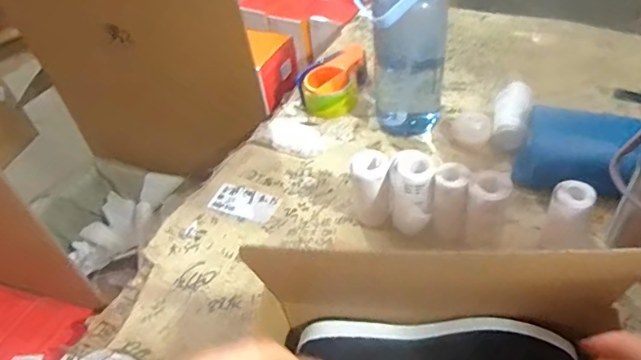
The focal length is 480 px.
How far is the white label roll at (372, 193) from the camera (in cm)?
64.6
